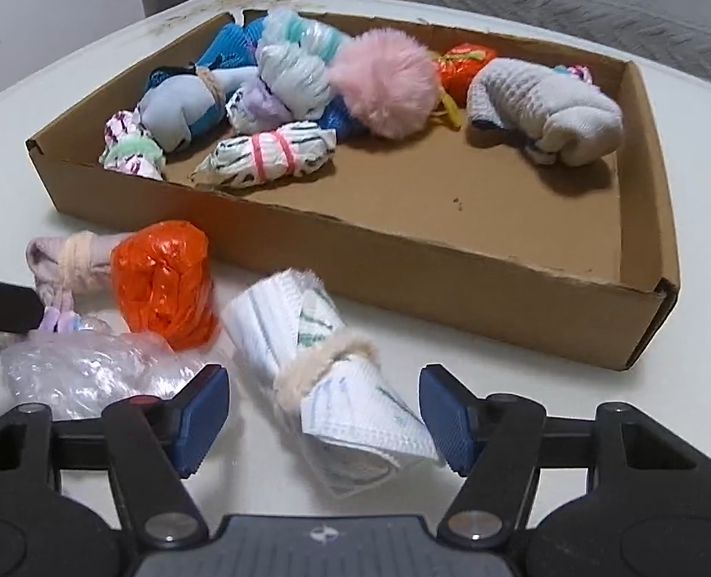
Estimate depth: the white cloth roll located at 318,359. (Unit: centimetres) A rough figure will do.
14 cm
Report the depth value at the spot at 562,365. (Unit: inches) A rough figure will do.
8 in
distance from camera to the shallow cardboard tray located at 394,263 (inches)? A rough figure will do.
8 in
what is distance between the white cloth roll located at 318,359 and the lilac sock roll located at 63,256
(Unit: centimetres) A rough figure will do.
15 cm
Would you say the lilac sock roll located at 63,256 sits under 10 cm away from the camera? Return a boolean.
False
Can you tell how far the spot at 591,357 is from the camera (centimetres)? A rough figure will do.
19 cm
